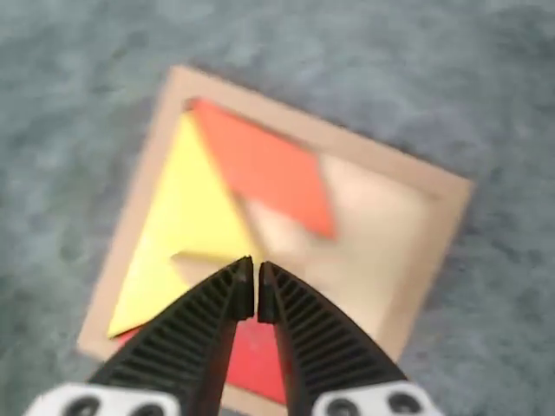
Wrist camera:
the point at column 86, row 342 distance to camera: 16.7cm.
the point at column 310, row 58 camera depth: 16.4cm.
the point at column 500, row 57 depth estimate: 16.3cm.
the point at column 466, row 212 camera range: 17.0cm.
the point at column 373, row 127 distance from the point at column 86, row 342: 15.1cm.
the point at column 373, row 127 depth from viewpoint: 16.6cm.
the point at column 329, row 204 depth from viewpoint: 16.4cm.
